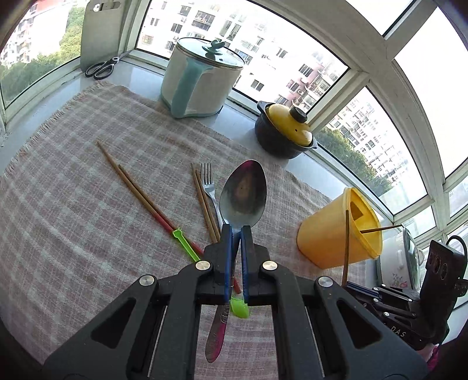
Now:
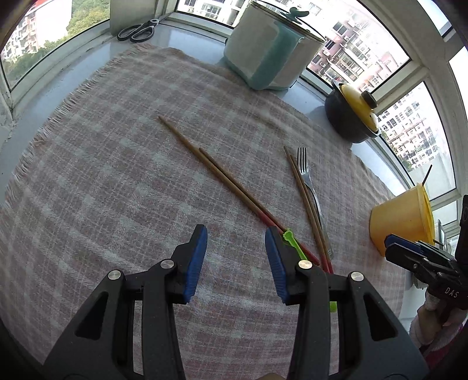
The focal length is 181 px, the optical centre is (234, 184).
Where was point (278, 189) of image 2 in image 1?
[177, 197]
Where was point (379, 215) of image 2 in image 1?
[308, 225]
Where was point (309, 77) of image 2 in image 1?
[246, 103]
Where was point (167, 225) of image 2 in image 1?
[89, 215]
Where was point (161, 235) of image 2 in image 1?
[84, 221]
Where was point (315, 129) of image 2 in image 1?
[235, 148]
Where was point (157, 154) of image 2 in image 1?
[91, 168]
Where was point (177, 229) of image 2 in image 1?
[94, 218]
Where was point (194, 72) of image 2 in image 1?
[132, 107]
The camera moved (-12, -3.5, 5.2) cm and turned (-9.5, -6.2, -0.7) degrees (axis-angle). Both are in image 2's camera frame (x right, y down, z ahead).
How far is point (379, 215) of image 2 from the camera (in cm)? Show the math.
In image 1: (308, 225)
Lens distortion: too large to triangulate
Estimated depth ≈ 28.8 cm
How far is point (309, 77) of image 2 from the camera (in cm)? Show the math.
In image 1: (246, 103)
Lens distortion: too large to triangulate
Estimated depth ≈ 40.7 cm
